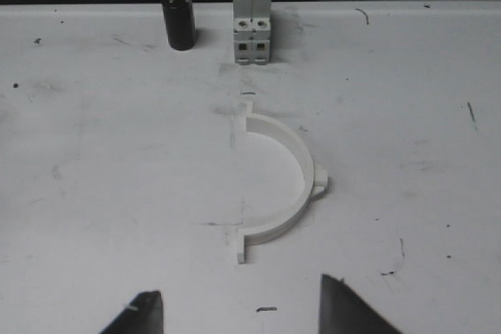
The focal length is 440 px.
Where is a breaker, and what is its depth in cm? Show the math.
Pixel: (252, 34)
Edges: (233, 30), (270, 30)
Span in pixels = 270 - 233 = 37 px
Actual span ~ 3.5 cm
Distance = focal length * actual span / span in pixels = 440 * 3.5 / 37 = 41.6 cm
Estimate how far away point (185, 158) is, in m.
0.40
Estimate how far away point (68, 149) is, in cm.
40.5
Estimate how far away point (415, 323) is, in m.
0.32
